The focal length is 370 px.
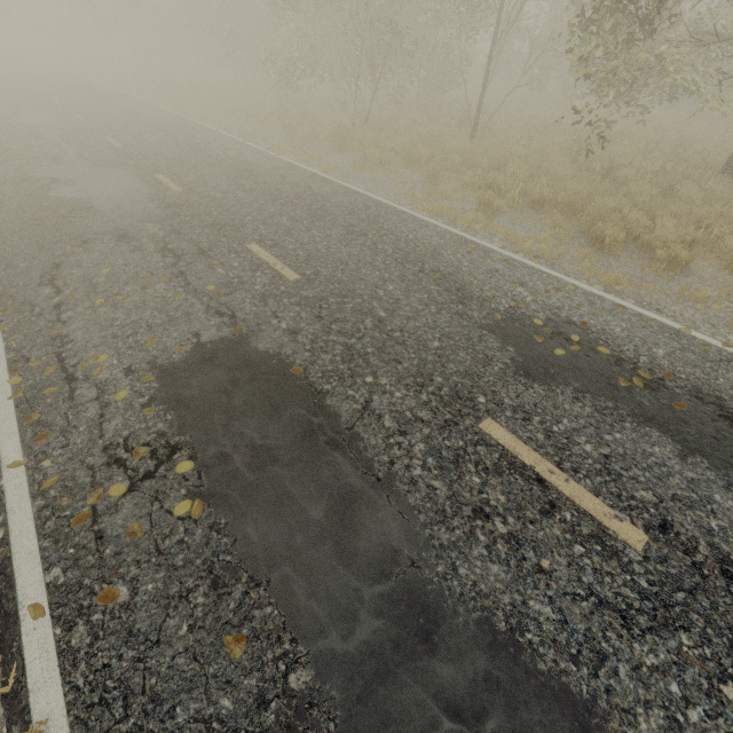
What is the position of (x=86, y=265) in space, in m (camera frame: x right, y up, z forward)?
(-4.46, 1.61, 5.84)

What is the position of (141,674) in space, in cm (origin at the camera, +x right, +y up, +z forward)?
(-138, -188, 224)

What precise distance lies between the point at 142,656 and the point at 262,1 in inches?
1027

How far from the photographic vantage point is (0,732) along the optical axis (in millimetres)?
2139

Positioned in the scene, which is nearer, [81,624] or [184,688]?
[184,688]

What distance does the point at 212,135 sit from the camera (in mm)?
12781

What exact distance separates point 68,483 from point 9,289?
4086 millimetres

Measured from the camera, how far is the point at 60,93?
730 inches

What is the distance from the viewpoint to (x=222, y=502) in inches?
118

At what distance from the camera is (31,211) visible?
7.44 meters

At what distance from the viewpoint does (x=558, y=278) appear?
5977 mm

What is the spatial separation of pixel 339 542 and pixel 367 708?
37.1 inches

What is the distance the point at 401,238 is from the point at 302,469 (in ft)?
16.5

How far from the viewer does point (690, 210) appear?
27.8 ft

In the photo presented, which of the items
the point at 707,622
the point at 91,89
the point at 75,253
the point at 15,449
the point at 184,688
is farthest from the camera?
the point at 91,89

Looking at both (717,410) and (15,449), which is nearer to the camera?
(15,449)

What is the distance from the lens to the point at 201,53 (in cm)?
2661

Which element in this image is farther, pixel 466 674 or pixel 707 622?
pixel 707 622

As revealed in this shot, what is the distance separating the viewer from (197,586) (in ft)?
8.42

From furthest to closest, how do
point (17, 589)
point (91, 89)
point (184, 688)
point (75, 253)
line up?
1. point (91, 89)
2. point (75, 253)
3. point (17, 589)
4. point (184, 688)

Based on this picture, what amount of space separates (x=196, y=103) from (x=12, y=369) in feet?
65.7

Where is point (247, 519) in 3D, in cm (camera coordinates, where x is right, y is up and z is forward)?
(-94, -121, 290)

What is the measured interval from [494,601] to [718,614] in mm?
1487
